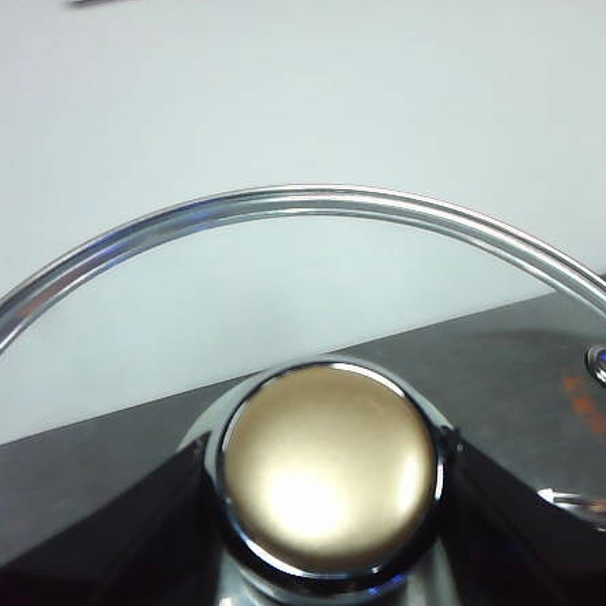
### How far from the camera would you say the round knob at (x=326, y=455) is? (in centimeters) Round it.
Around 10 centimeters.

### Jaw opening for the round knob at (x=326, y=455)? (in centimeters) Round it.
Around 3 centimeters.

